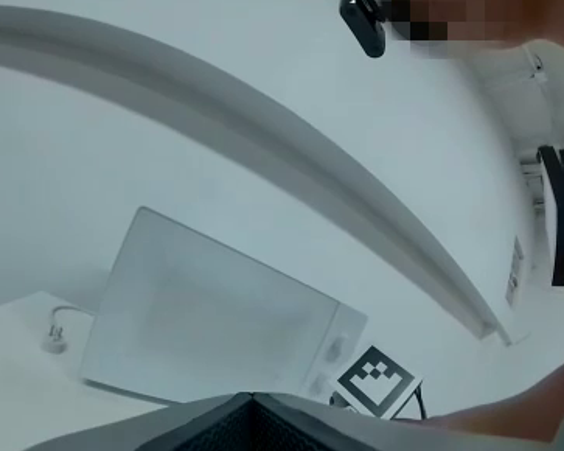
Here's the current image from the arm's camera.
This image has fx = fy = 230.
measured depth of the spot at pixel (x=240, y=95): 70.8 centimeters.
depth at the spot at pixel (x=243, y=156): 80.1 centimeters.
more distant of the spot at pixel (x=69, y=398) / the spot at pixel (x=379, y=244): The spot at pixel (x=379, y=244).
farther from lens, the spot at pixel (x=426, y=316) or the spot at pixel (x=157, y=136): The spot at pixel (x=426, y=316).
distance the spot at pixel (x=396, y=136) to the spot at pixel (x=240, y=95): 61.8 centimeters.
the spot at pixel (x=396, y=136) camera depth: 91.9 centimeters.
